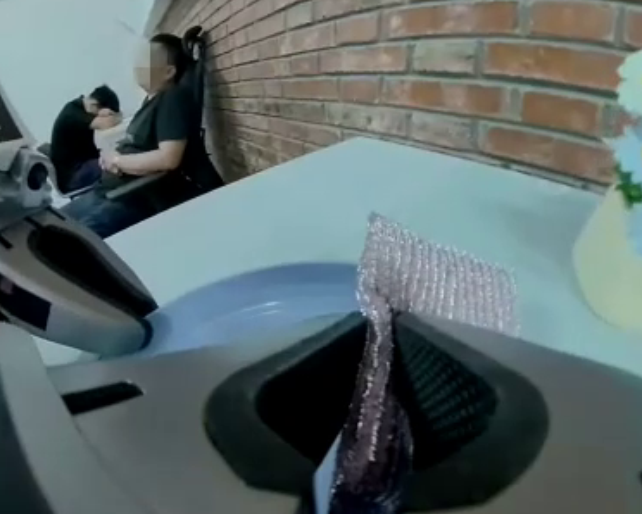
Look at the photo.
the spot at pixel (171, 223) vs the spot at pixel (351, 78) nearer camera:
the spot at pixel (171, 223)
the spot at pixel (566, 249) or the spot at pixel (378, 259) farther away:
the spot at pixel (566, 249)
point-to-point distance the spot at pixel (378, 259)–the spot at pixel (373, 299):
1.9 centimetres
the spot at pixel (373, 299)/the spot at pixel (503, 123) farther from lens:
the spot at pixel (503, 123)
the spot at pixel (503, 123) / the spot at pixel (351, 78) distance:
30.9 centimetres
